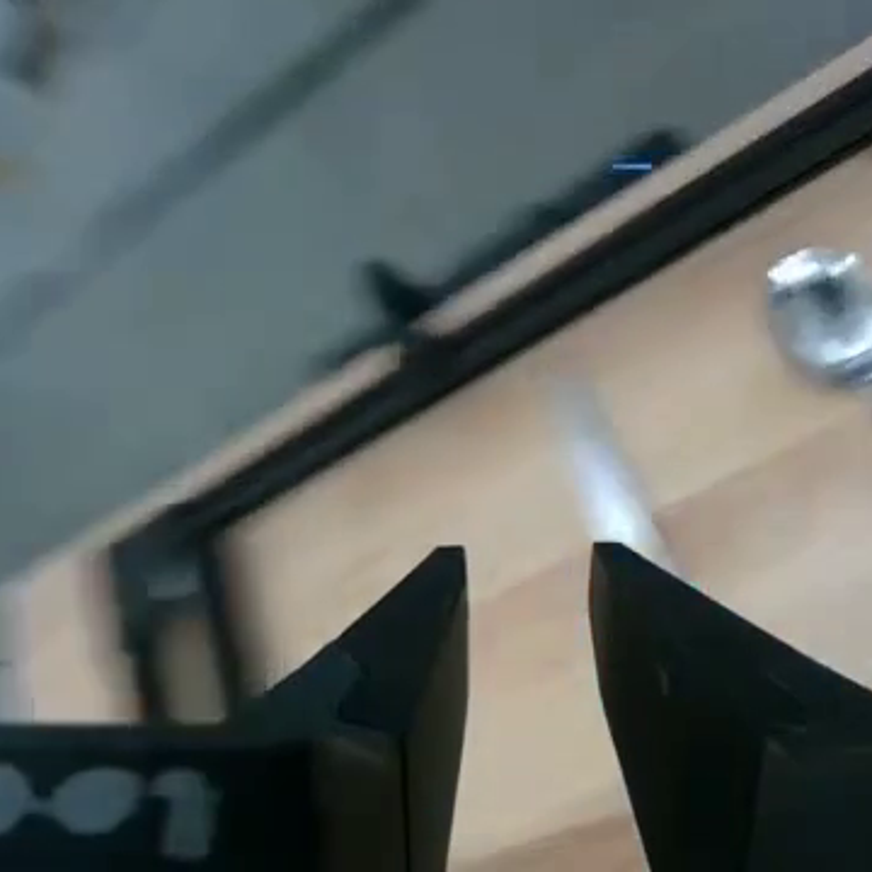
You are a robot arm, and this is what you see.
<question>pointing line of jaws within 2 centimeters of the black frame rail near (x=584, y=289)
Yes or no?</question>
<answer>no</answer>
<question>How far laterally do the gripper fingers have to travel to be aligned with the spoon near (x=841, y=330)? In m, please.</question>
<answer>About 0.135 meters to the right.</answer>
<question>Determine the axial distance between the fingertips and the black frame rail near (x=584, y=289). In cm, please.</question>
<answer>Roughly 25.8 centimeters.</answer>
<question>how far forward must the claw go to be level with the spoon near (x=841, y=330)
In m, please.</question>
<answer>Approx. 0.202 meters.</answer>
